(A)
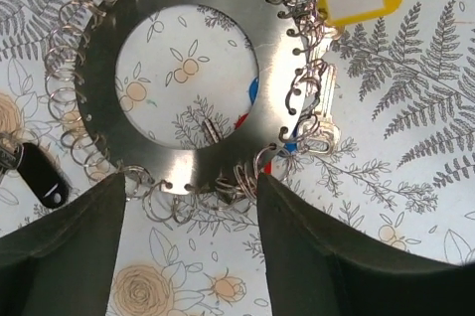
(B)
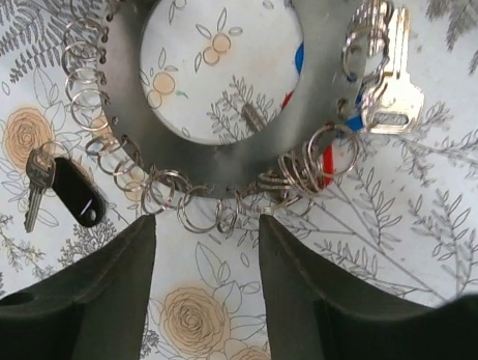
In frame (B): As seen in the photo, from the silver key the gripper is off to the left.
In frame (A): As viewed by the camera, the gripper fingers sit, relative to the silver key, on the right.
